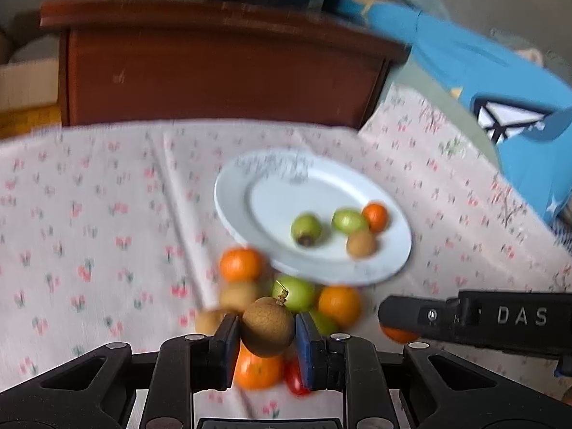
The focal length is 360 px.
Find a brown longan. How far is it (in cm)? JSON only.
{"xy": [267, 326], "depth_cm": 14.0}
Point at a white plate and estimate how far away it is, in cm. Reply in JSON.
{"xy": [270, 179], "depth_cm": 38.6}
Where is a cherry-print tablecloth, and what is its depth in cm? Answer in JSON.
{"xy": [53, 239], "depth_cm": 26.2}
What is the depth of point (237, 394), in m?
0.209
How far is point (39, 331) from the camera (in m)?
0.201
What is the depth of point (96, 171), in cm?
34.0
